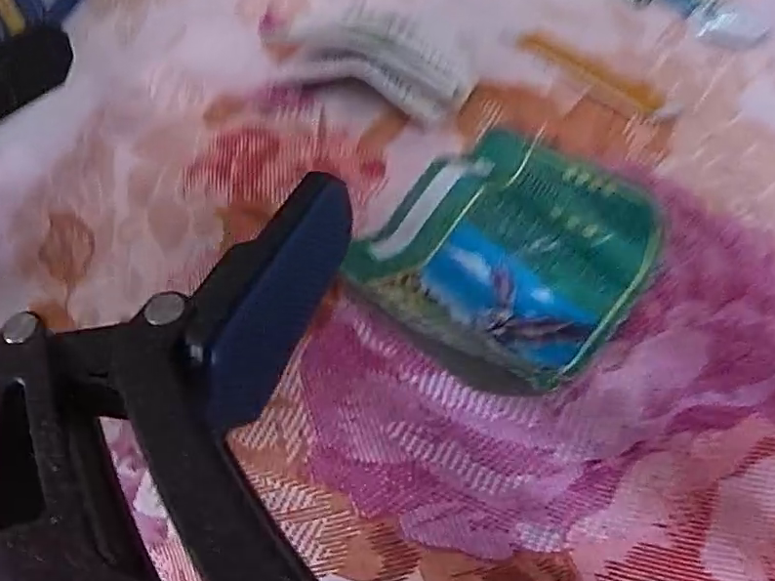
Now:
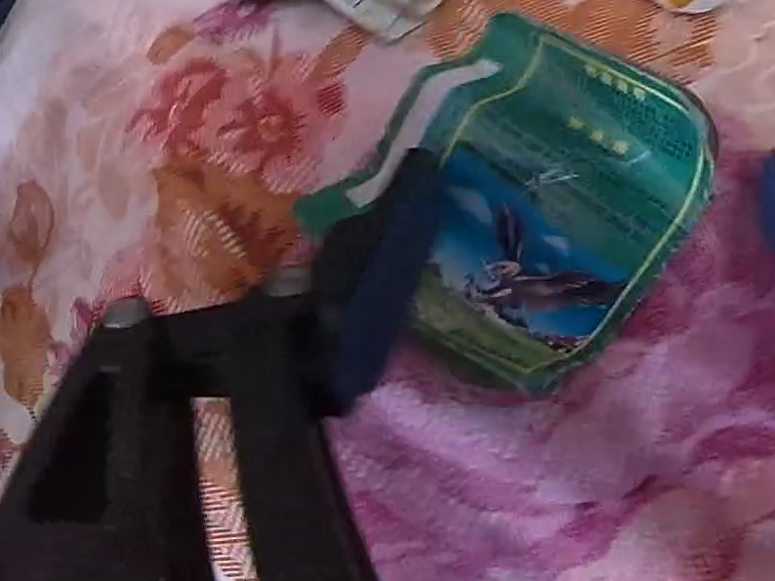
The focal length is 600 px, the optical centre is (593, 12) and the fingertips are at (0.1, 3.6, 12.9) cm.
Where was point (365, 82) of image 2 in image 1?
[401, 160]
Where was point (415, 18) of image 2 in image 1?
[449, 111]
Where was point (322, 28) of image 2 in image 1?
[363, 115]
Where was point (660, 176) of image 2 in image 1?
[623, 250]
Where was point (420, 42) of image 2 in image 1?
[450, 130]
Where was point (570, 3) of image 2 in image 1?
[563, 110]
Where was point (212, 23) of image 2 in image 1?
[262, 99]
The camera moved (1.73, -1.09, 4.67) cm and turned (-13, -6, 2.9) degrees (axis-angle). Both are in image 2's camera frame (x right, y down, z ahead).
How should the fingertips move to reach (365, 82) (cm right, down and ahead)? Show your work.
Match in image 1: (401, 160)
Lens distortion: small
Without the rotation = (401, 160) rotated by (13, 6, -2.9) degrees = (477, 26)
Disparity in x = 477 − 365 = 112 px
Pixels from centre = 477 − 593 = -116 px
Depth = (focal length × move right − pixels from centre × move ahead) / disparity = (600 × 1.73 − (-116) × 4.67) / 112 = (1038 − (-541.72)) / 112 = 1579.72 / 112 = 14.1 cm
Right of the camera ≈ -5.7 cm
Down from the camera ≈ 1.8 cm
From the fingertips = (right, down, depth) − fingertips = (-5.7, 1.8, 14.1) − (0.1, 3.6, 12.9) = (-5.8, -1.8, 1.2) cm
Between the fingers? no
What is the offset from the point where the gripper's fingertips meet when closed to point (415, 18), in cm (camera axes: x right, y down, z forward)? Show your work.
Match in image 1: (449, 111)
Lens distortion: small
Without the rotation = (449, 111) rotated by (13, 6, -2.9) degrees = (517, -21)
Disparity in x = 517 − 415 = 102 px
Pixels from centre = 517 − 593 = -76 px
Depth = (focal length × move right − pixels from centre × move ahead) / disparity = (600 × 1.73 − (-76) × 4.67) / 102 = (1038 − (-354.92)) / 102 = 1392.92 / 102 = 13.7 cm
Right of the camera = (x − centre x) × depth / focal length = (415 − 593) × 13.7 / 600 = -4.1 cm
Down from the camera = (y − centre y) × depth / focal length = (18 − 12) × 13.7 / 600 = 0.1 cm
From the fingertips = (right, down, depth) − fingertips = (-4.1, 0.1, 13.7) − (0.1, 3.6, 12.9) = (-4.2, -3.5, 0.8) cm
Between the fingers? no
